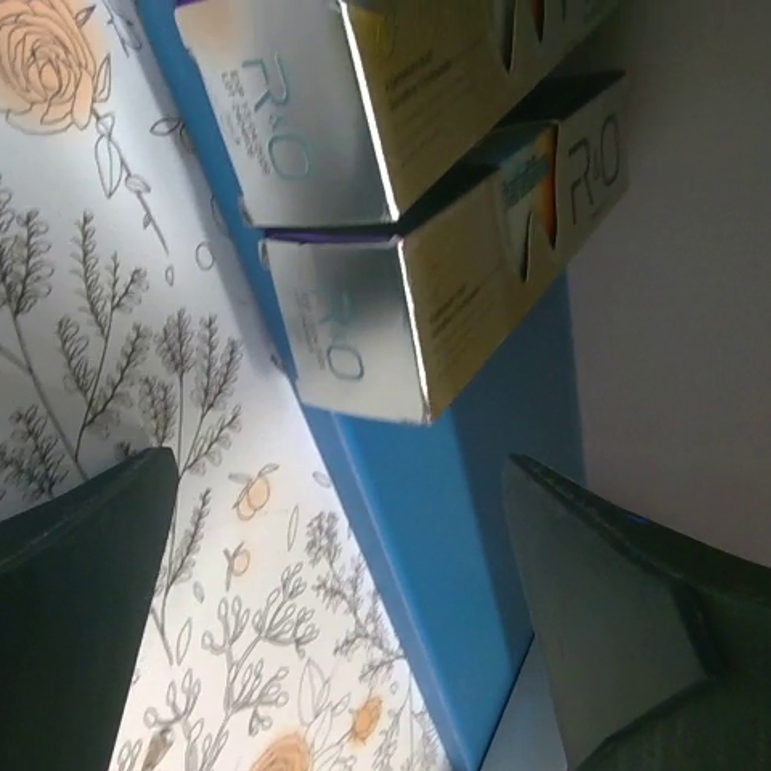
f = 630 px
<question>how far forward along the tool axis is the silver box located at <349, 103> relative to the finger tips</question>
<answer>About 34 mm</answer>
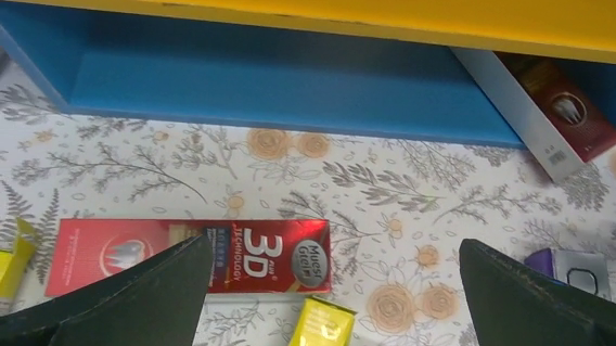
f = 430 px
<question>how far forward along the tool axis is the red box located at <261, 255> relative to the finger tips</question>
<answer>About 84 mm</answer>
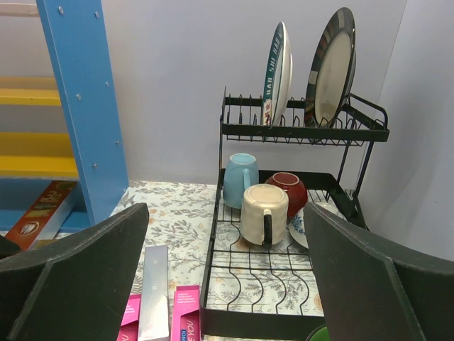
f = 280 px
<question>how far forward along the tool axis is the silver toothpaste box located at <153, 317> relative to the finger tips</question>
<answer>About 7 mm</answer>
